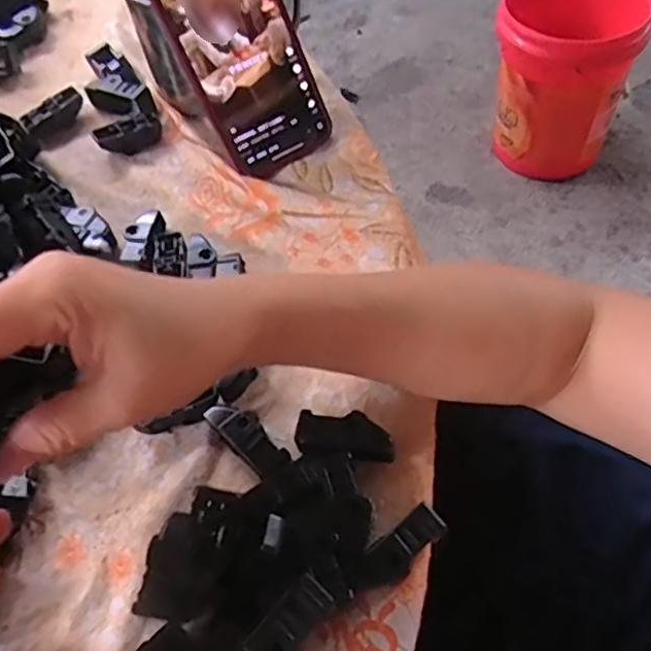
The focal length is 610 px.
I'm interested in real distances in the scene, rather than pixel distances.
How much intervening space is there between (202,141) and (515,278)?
23.8 cm

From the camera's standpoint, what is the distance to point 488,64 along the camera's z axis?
51.94 inches

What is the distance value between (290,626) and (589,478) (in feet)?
1.06

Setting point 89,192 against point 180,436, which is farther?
point 89,192

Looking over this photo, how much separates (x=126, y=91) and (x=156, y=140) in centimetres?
4.3

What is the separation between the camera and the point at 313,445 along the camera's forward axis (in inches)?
11.94

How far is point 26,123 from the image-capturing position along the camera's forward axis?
44.7cm

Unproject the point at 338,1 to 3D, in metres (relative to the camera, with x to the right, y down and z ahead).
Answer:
(0.032, -0.730, 1.401)

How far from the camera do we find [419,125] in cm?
133.7

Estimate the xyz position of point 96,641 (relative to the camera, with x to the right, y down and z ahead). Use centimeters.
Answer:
(-10.5, 14.6, 28.4)

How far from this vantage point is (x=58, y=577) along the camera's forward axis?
11.85 inches

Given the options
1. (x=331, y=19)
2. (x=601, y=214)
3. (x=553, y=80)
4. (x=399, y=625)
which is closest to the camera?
(x=399, y=625)

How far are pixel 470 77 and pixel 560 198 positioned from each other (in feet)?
1.10

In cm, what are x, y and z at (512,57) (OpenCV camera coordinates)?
(31.8, -45.3, 102.7)

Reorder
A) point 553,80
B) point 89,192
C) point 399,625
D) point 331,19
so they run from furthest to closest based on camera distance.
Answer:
point 331,19 → point 553,80 → point 89,192 → point 399,625

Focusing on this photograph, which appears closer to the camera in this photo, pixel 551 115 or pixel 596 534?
pixel 596 534

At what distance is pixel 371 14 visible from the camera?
4.551 ft

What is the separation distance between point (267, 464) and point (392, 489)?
0.214ft

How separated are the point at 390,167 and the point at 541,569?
96.8cm

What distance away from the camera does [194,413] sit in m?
0.33

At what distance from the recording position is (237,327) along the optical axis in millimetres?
250

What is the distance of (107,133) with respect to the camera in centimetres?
42.8

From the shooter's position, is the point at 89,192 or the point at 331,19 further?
the point at 331,19
